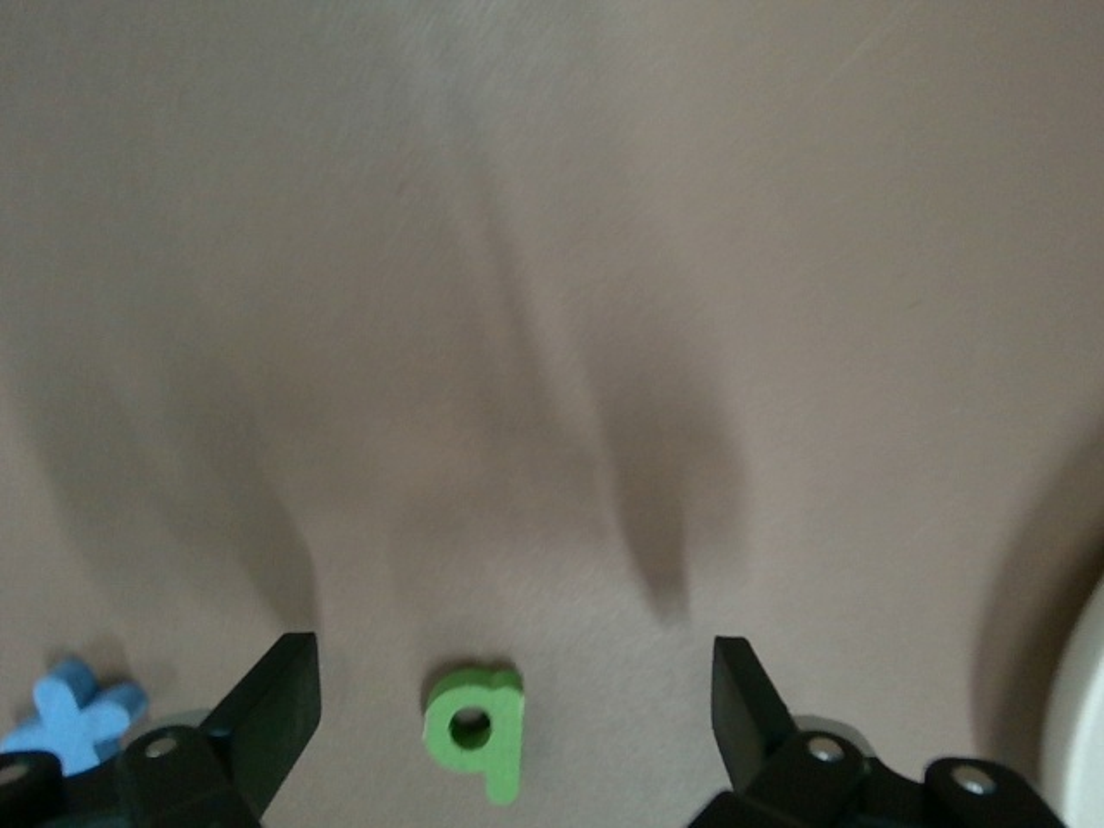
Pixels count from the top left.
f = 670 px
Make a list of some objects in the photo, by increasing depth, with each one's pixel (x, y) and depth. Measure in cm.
- blue star toy: [83, 725]; 15.4 cm
- green letter toy: [473, 718]; 16.7 cm

